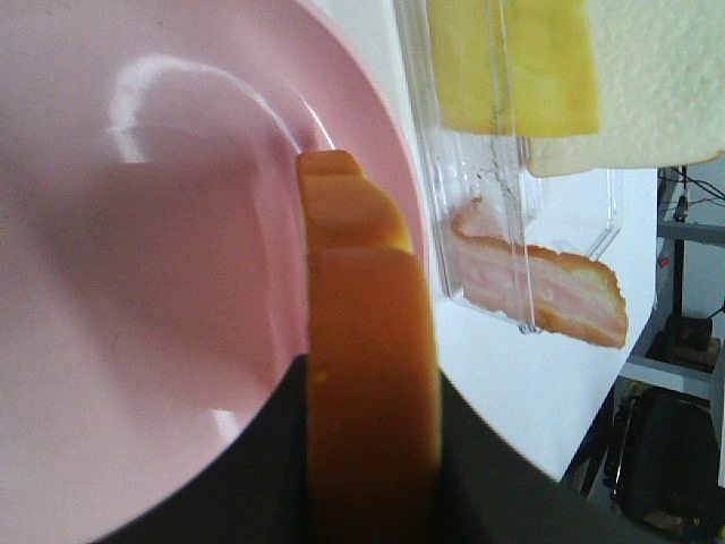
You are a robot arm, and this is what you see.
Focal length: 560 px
In the real scene, the plate at <136, 283> and the crust at <646, 91> are separated by 26.7 cm, point to point.
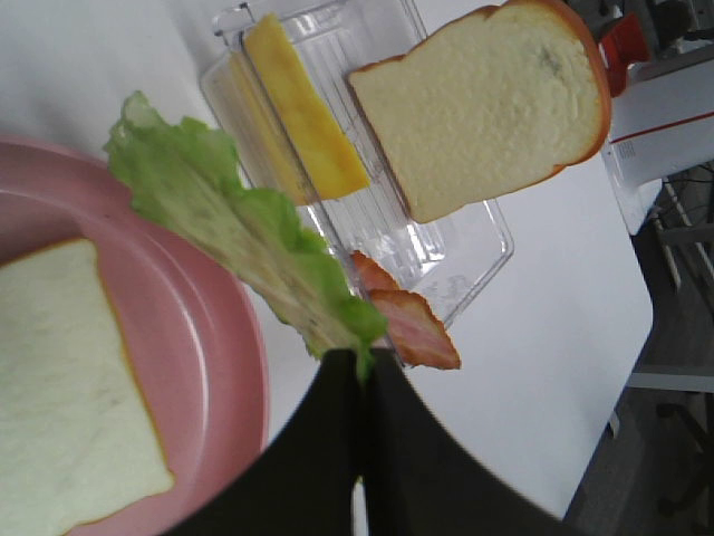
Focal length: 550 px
In the real scene, the spot at <468, 351> and the spot at <587, 375> are separated by 18.1 cm, point to point.
